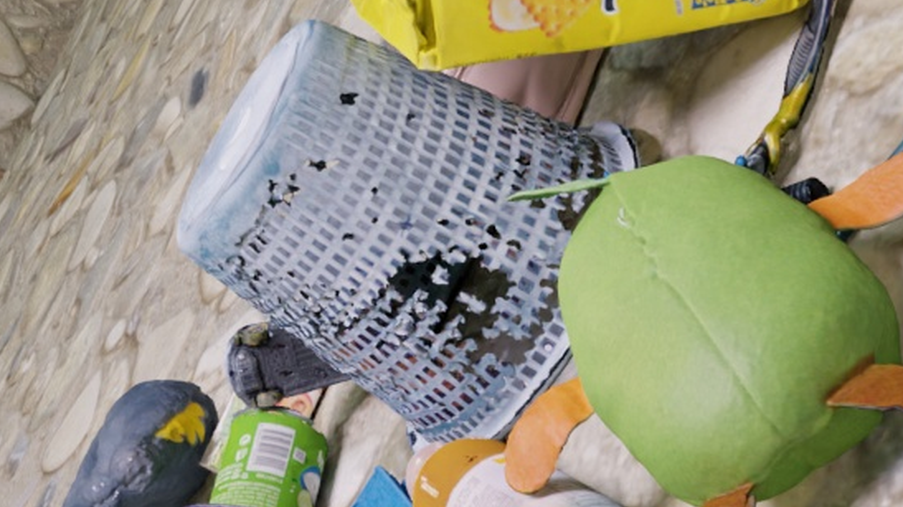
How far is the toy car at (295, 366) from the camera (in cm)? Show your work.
Endpoints: (227, 376), (350, 376)
Real span ≈ 8.1 cm
Span in pixels = 350 - 227 = 123 px
Focal length ≈ 1510 px
Distance from the camera = focal length * real span / span in pixels = 1510 * 8.1 / 123 = 99.4 cm
